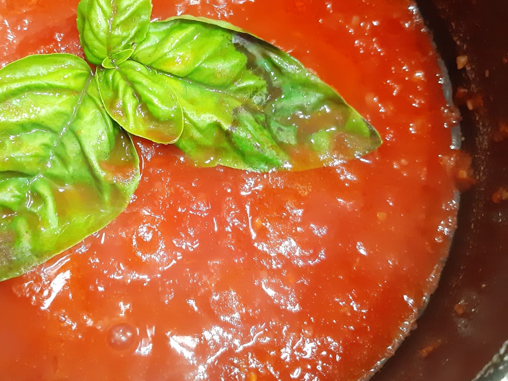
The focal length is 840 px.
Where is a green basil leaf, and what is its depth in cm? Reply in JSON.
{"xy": [250, 101], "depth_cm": 23.8}
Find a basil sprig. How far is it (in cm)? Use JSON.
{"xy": [133, 89], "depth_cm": 23.4}
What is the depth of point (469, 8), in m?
0.249
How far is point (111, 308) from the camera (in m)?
0.232
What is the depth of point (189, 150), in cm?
23.7
